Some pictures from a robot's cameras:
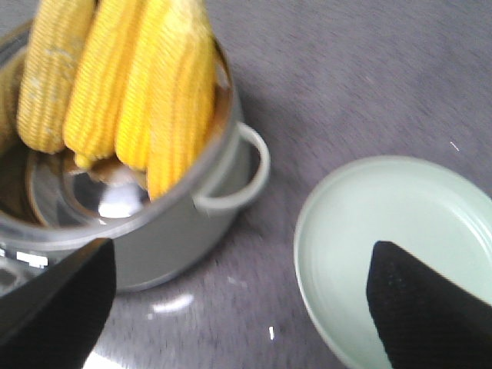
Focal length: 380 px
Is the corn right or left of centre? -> Left
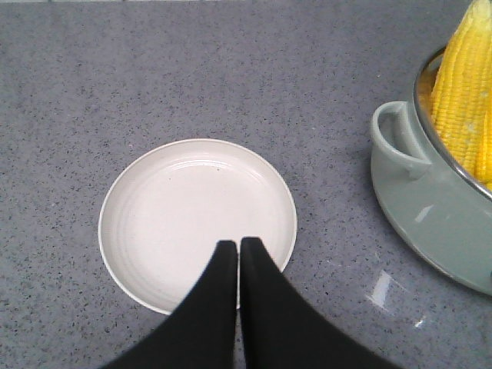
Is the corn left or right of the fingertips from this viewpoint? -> Right
